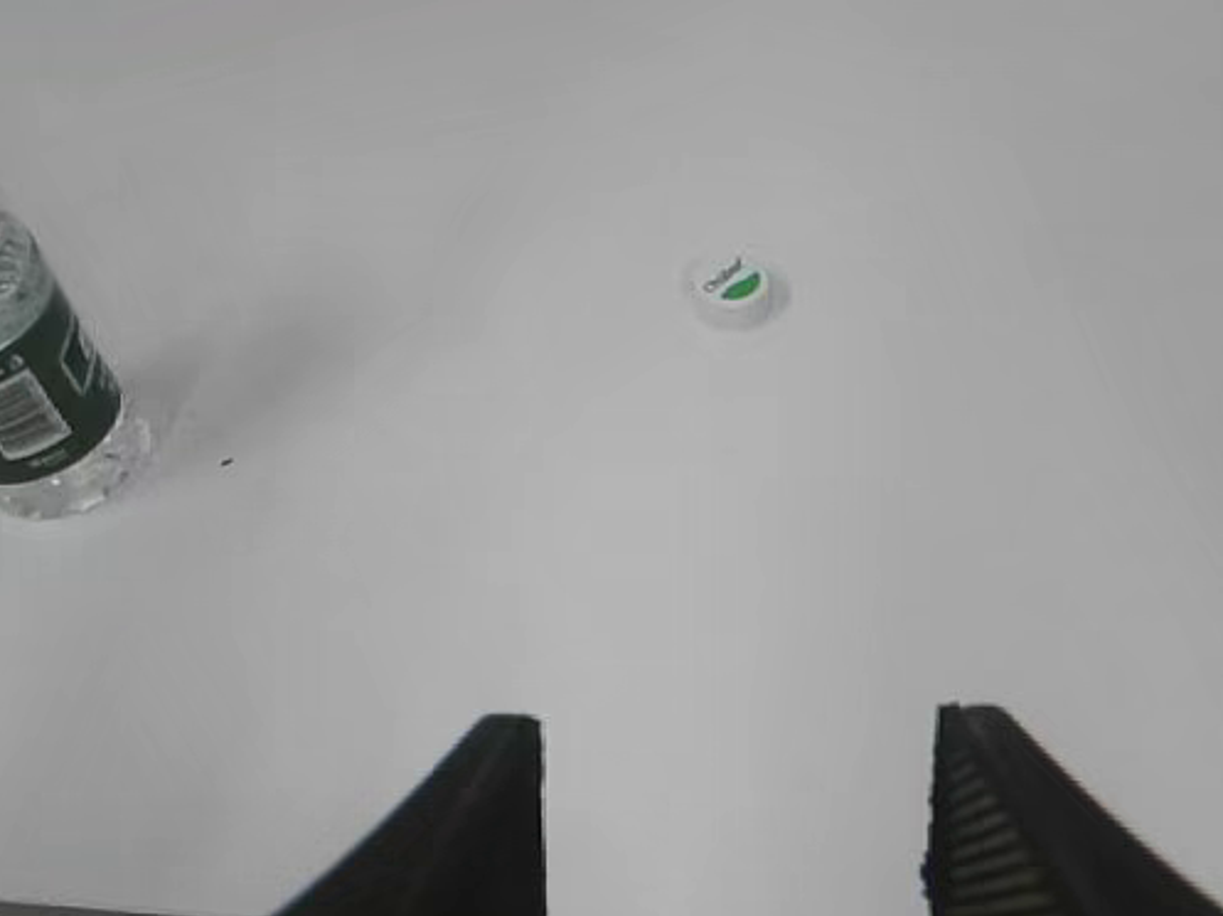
<question>Looking at the white cap near <729, 284>, how wide is it in mm?</question>
<answer>31 mm</answer>
<question>Which one's further back, the bottle near <50, 432> or the white cap near <729, 284>?</question>
<answer>the white cap</answer>
